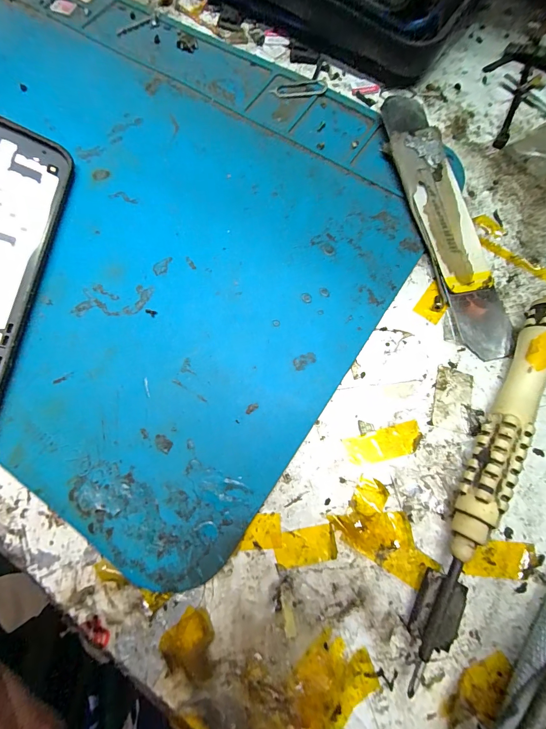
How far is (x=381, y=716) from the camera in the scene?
88 mm

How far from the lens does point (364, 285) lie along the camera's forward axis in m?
0.122

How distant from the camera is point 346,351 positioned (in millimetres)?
115

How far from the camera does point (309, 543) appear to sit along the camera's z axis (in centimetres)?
10.0

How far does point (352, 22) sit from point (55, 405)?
0.195 m

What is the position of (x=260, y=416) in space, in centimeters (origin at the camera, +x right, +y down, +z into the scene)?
(-0.4, 1.8, 10.9)

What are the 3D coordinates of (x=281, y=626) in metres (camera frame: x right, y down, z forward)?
(0.002, 0.074, 0.092)

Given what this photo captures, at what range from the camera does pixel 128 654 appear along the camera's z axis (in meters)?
0.092

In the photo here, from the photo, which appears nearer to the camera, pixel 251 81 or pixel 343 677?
pixel 343 677

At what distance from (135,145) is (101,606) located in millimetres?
176

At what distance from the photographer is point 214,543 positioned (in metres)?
0.098

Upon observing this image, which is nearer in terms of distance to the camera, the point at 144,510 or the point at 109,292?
the point at 144,510

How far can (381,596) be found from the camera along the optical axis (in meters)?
0.096

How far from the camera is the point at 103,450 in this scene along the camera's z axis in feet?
0.350

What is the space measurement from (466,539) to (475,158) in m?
0.149

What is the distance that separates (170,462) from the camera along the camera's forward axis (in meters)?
0.105

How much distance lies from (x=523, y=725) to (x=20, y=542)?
14.0 cm

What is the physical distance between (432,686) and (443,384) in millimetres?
86

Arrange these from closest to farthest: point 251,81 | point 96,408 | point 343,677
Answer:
point 343,677 < point 96,408 < point 251,81

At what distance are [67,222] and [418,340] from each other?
14.5cm

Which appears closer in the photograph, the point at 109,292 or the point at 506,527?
the point at 506,527

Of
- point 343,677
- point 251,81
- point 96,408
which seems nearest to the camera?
point 343,677

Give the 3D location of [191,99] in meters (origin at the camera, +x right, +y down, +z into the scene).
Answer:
(-0.037, -0.122, 0.149)
